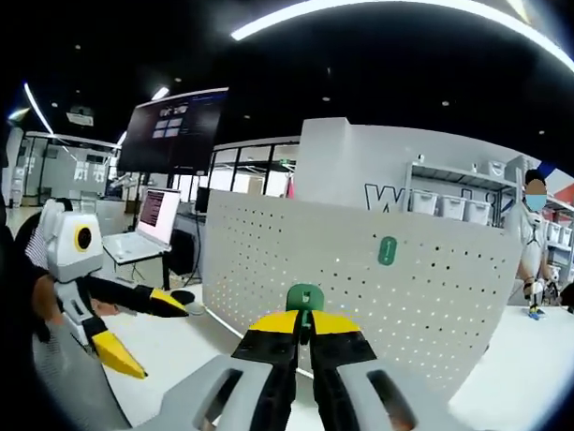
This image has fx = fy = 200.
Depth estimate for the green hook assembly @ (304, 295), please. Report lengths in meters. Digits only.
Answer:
0.126
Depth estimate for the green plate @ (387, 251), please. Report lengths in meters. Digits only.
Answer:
0.270
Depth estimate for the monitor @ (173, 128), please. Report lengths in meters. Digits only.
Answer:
0.650
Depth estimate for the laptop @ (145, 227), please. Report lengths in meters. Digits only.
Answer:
0.773
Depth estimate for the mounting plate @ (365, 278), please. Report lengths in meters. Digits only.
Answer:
0.287
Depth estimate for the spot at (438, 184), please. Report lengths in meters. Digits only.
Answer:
2.026
